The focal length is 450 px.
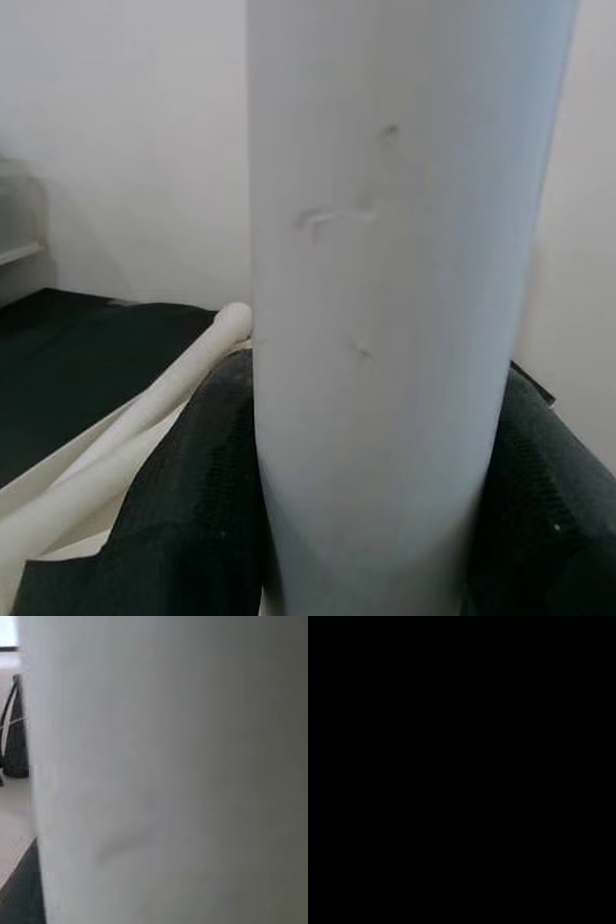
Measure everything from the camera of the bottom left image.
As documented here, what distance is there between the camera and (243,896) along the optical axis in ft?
0.174

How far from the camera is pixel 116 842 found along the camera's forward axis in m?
0.053

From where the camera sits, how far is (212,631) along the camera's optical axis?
0.043 metres

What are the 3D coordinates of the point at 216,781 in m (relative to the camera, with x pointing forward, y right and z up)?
(0.048, 0.007, -0.001)

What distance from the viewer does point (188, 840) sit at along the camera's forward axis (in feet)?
0.168

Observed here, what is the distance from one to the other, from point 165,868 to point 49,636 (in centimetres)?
2.9

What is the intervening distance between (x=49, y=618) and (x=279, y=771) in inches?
1.15

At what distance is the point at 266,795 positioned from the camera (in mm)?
48

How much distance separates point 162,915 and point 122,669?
3.0cm

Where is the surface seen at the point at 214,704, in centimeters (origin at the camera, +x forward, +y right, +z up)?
(4.5, 0.6, 0.6)

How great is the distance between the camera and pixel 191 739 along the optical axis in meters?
0.047

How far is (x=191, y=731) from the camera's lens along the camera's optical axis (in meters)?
0.046

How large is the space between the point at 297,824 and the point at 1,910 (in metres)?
0.045

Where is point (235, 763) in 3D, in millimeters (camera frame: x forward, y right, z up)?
(47, 8, 1)

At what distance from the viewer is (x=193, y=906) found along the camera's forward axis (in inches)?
2.13

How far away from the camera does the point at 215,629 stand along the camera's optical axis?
1.67 inches
